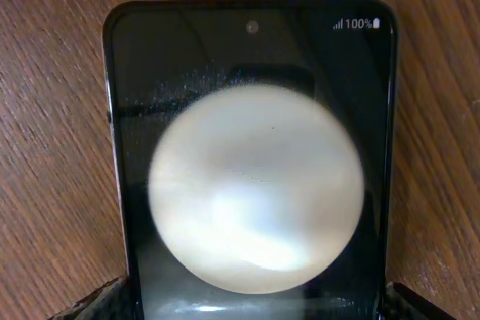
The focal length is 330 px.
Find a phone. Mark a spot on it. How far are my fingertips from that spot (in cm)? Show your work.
Where the fingertips would meet: at (261, 298), depth ≈ 9.5 cm
Phone: at (298, 50), depth ≈ 8.1 cm
Forward = object depth - fingertip depth = 8.1 - 9.5 = -1.4 cm
Right of the fingertips ≈ 0.9 cm
Down from the fingertips ≈ -6.6 cm
Straight-line distance = sqrt(forward^2 + right^2 + down^2) = sqrt((-1.4)^2 + 0.9^2 + (-6.6)^2) = 6.8 cm
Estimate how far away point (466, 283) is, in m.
0.108
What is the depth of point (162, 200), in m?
0.086
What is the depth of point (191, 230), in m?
0.087
